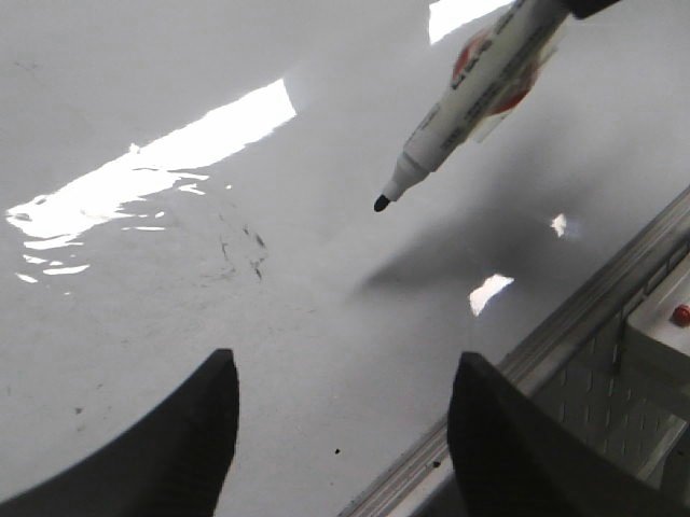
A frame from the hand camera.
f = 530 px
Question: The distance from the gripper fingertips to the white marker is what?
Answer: 4.5 inches.

